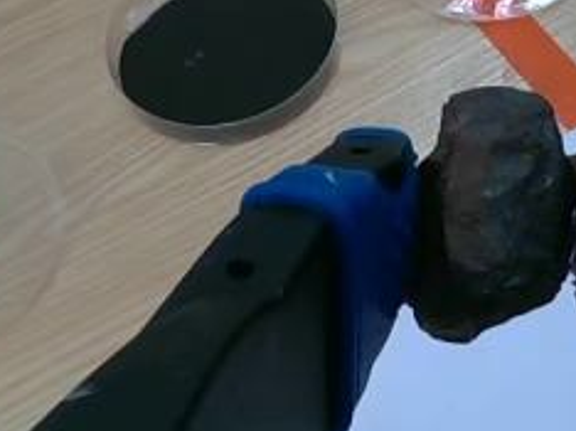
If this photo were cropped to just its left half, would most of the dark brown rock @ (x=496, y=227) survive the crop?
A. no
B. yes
A
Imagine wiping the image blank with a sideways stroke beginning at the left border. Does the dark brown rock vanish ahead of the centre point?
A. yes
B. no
B
